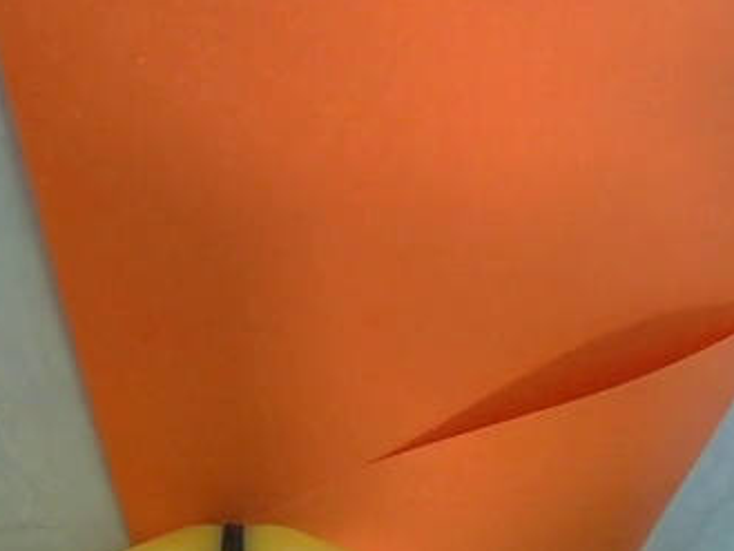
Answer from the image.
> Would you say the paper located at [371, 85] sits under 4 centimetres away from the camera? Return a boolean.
false
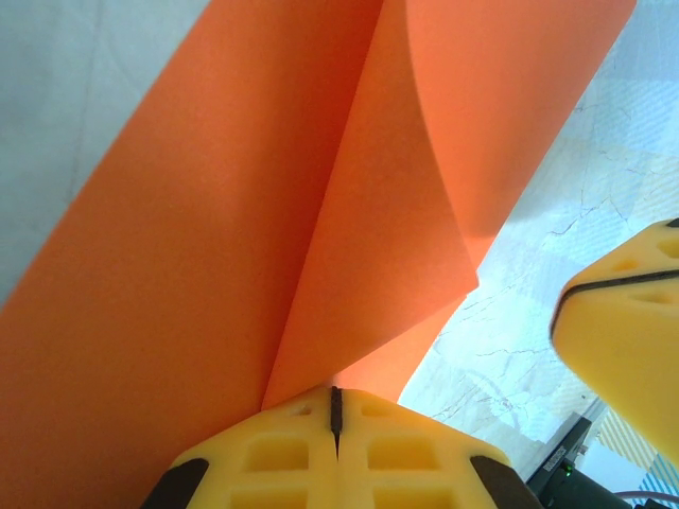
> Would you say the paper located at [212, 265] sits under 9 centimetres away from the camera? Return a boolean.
true
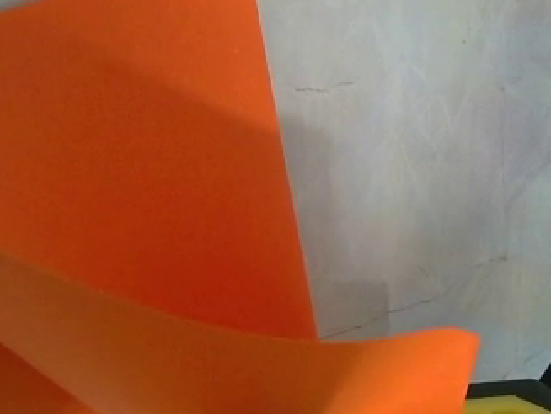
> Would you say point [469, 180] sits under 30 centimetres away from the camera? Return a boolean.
true
